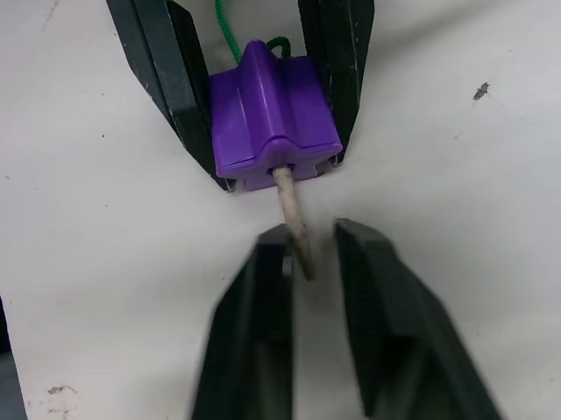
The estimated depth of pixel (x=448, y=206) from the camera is 102 mm.
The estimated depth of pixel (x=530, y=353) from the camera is 93 mm.
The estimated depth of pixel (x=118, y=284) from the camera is 101 mm.
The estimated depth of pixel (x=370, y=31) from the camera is 84 mm.
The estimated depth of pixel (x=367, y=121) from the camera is 108 mm.
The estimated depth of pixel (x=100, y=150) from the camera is 109 mm.
